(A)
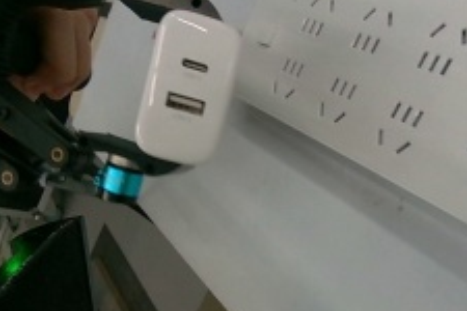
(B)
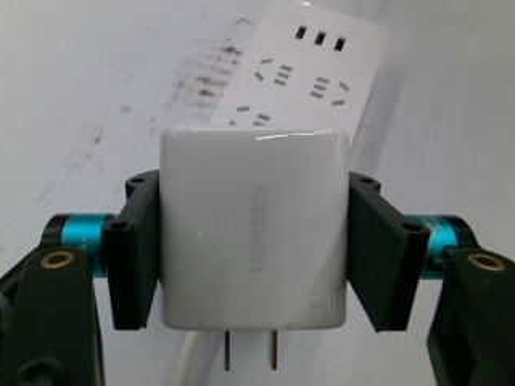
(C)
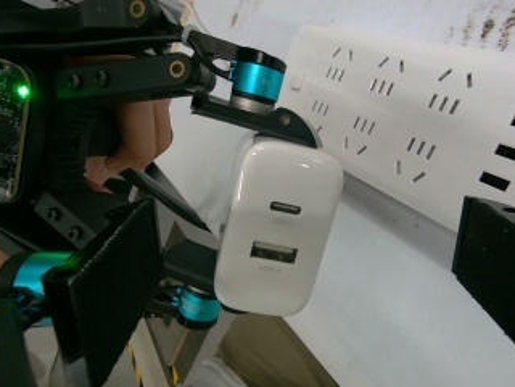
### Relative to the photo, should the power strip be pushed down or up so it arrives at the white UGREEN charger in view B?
down

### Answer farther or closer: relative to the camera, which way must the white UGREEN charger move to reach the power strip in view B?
farther

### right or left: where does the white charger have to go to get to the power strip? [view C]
right

